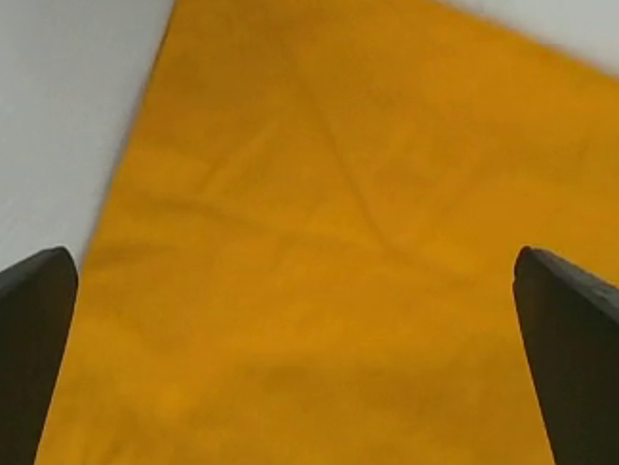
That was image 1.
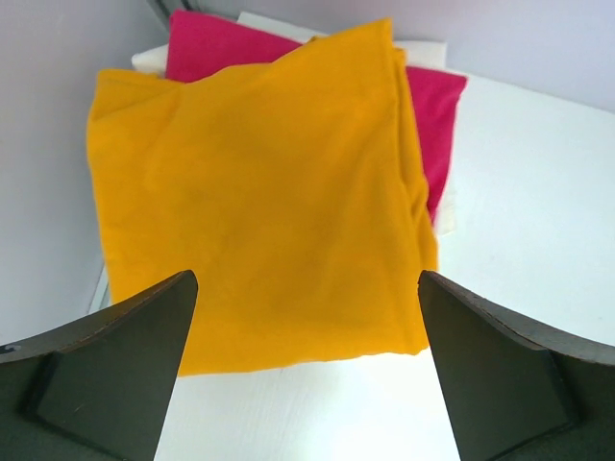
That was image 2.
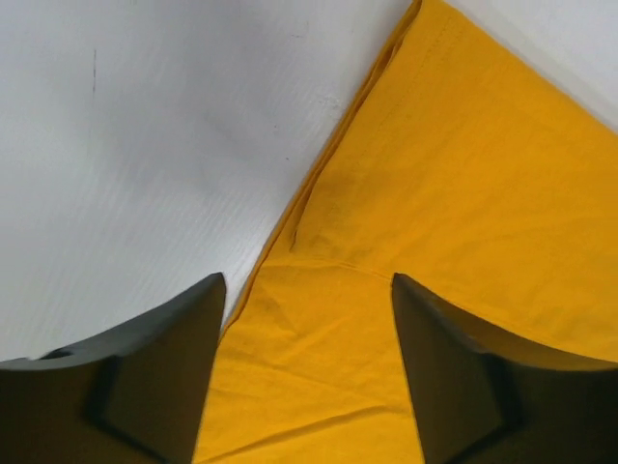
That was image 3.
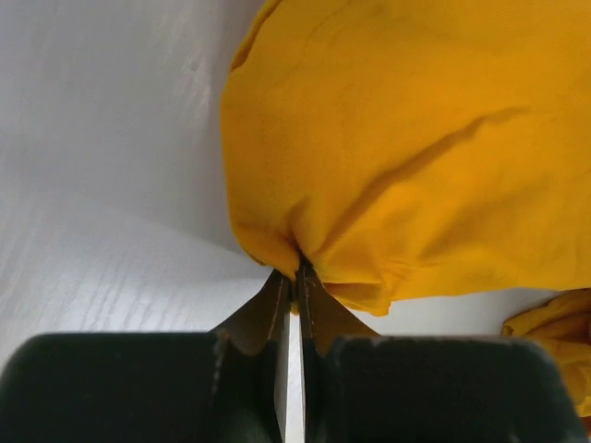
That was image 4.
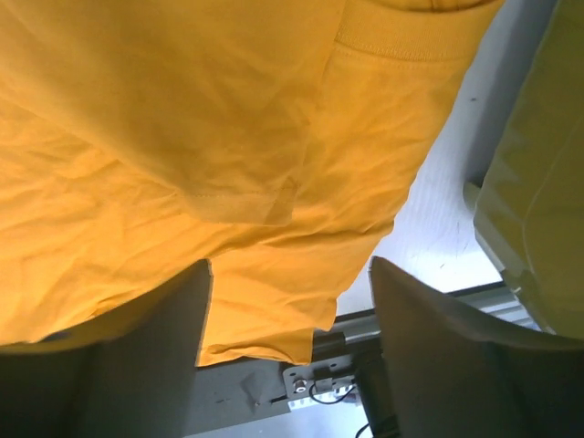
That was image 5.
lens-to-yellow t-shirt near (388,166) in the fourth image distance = 14.2 centimeters
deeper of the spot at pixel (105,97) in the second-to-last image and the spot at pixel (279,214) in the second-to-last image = the spot at pixel (279,214) in the second-to-last image
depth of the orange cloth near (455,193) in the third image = 19.3 centimeters
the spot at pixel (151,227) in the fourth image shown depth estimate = 12.0 centimeters
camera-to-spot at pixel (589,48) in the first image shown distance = 32.1 centimeters
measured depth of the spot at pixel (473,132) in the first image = 31.9 centimeters
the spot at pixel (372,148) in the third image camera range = 17.9 centimeters
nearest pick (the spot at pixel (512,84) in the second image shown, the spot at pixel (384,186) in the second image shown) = the spot at pixel (384,186) in the second image shown
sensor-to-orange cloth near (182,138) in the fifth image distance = 17.2 centimeters
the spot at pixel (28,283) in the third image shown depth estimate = 19.0 centimeters
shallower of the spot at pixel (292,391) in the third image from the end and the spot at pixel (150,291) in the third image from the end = the spot at pixel (150,291) in the third image from the end
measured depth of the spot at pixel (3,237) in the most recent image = 18.9 centimeters
